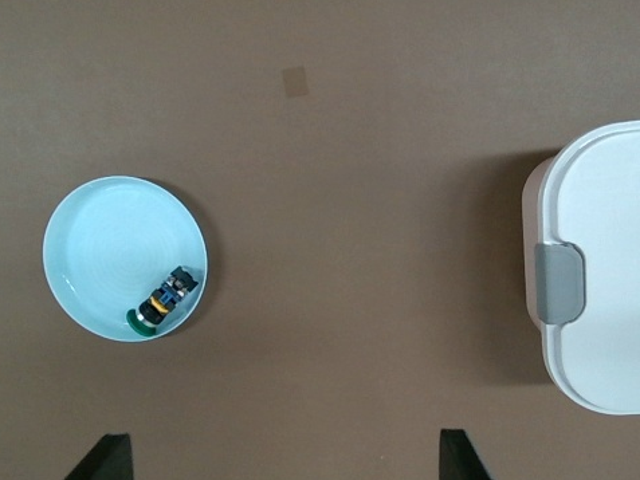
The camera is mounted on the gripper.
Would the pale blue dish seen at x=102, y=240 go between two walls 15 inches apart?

yes

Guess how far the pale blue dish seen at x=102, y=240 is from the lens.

approximately 58.3 centimetres

